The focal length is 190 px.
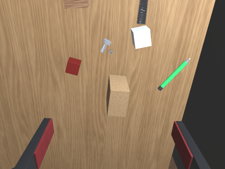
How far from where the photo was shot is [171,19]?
0.42 m

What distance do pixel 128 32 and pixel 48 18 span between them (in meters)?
0.18

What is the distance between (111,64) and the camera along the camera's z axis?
0.47 metres

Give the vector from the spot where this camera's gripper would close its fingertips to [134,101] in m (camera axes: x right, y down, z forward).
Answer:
(0.060, 0.010, 0.354)

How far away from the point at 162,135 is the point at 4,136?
47.9 centimetres

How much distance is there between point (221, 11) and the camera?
93.1cm

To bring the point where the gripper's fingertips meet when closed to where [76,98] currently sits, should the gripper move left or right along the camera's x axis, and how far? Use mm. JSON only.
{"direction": "left", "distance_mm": 99}

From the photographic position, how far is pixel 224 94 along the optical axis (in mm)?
896

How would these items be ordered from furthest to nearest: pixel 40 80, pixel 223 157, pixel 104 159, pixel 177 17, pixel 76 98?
1. pixel 223 157
2. pixel 104 159
3. pixel 76 98
4. pixel 40 80
5. pixel 177 17

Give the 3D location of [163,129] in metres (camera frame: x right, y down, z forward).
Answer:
(0.155, 0.138, 0.575)

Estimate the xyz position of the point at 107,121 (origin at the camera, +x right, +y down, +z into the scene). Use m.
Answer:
(-0.014, 0.109, 0.550)

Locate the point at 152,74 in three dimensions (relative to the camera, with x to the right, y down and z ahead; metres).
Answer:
(0.104, -0.025, 0.485)

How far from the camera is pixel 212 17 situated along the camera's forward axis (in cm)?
101.3

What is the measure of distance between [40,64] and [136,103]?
273 millimetres

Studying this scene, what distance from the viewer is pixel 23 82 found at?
0.48m

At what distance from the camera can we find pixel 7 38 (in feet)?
1.39

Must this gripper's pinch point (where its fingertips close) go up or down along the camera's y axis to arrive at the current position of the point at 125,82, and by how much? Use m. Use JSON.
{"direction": "up", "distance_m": 0.043}

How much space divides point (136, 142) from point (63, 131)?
23.0cm

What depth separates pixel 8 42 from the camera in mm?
428

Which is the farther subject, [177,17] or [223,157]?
[223,157]

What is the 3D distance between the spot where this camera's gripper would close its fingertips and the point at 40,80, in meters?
0.36

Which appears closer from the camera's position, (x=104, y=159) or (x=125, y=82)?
(x=125, y=82)

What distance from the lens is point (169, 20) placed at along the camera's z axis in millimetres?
423

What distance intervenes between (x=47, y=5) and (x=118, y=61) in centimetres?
20.0

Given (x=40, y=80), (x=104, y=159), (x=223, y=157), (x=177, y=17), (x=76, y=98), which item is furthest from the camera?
(x=223, y=157)

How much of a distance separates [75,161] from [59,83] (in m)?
0.29
